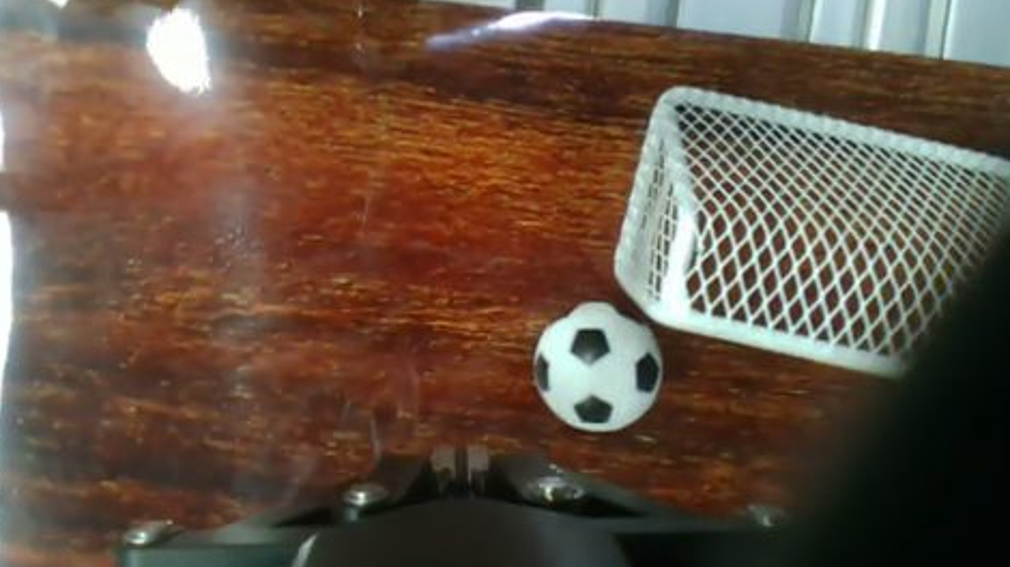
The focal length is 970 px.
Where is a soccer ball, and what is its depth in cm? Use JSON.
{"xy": [596, 359], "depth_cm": 25.7}
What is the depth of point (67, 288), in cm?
28.9
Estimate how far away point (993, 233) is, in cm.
29.0
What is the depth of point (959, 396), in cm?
29.0
